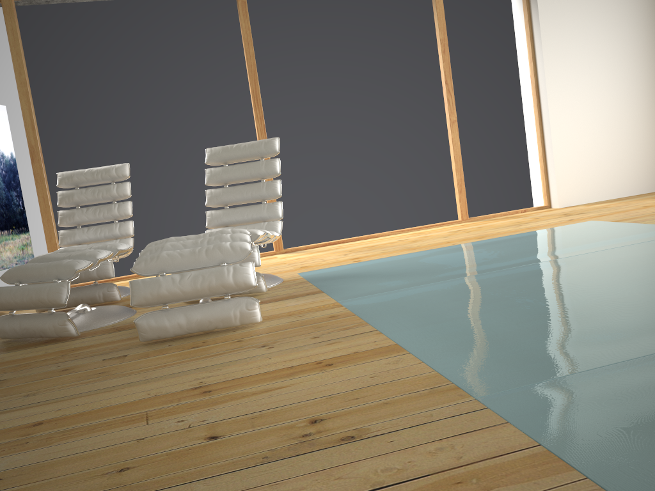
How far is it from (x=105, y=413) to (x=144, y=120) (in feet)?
11.6

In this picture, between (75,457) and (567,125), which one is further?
(567,125)

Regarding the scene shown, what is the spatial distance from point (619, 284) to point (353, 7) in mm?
3757

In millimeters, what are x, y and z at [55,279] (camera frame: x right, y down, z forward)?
(-1415, 267, 2955)

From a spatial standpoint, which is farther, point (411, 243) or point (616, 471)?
point (411, 243)

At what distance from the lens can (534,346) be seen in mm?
1850

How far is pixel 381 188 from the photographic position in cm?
542

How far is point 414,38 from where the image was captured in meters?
5.42

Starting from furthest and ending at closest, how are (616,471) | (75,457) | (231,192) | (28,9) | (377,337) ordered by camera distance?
(28,9), (231,192), (377,337), (75,457), (616,471)

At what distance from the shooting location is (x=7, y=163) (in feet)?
91.8

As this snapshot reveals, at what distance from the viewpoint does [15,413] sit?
75.2 inches

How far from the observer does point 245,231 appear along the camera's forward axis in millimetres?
3022

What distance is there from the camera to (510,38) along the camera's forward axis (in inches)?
223

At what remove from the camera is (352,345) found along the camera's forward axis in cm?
213

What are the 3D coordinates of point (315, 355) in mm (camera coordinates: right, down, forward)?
(-46, 466, 2075)

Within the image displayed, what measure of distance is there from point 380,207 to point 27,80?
127 inches

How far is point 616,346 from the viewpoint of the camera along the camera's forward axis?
1.75m

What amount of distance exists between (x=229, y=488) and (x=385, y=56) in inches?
186

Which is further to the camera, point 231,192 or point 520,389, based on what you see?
point 231,192

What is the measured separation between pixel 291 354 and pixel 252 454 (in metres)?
0.76

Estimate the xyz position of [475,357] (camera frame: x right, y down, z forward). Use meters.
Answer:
(0.48, 0.41, 1.83)

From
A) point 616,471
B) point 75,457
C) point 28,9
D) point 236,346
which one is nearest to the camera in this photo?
point 616,471

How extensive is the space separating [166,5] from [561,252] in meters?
3.76
